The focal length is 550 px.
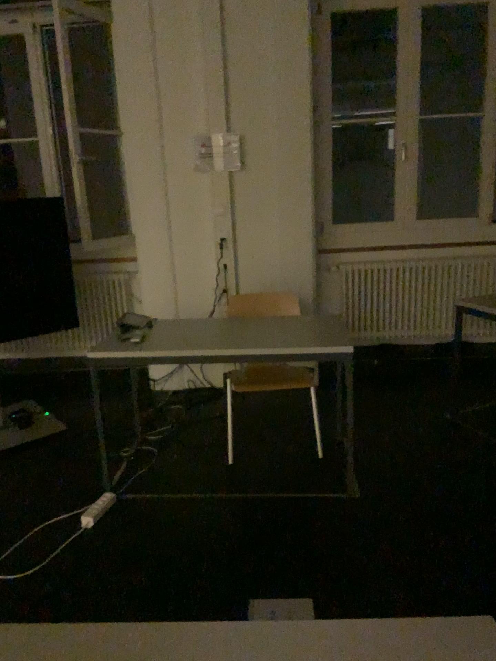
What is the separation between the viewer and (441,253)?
4.12 m

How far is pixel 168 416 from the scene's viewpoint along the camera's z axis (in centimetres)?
357

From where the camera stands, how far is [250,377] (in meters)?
2.93

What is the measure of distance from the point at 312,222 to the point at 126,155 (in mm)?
1299

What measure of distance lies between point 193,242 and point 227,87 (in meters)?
1.01

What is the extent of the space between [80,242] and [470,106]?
3060mm

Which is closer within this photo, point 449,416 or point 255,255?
point 449,416

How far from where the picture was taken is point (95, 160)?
4.12 metres

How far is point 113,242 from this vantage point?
4242 mm

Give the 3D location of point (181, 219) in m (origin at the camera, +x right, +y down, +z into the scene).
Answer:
(-0.44, -0.70, 3.72)

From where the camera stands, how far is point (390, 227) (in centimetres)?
418

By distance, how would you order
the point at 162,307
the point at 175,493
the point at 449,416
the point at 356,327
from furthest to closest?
the point at 356,327
the point at 162,307
the point at 449,416
the point at 175,493

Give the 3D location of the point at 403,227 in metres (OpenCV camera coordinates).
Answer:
(1.17, -0.72, 4.16)

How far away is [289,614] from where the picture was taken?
1850 mm

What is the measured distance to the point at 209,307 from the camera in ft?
12.4

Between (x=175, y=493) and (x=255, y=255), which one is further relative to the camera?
(x=255, y=255)

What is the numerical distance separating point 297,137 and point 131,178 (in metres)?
1.11

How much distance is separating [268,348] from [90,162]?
245 centimetres

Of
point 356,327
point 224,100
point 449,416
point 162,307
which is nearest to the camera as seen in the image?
point 449,416

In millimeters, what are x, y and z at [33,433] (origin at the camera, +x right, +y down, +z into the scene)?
(-1295, 672, 3359)

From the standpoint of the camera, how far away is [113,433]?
3.32 meters

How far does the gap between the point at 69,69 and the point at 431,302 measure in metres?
3.15
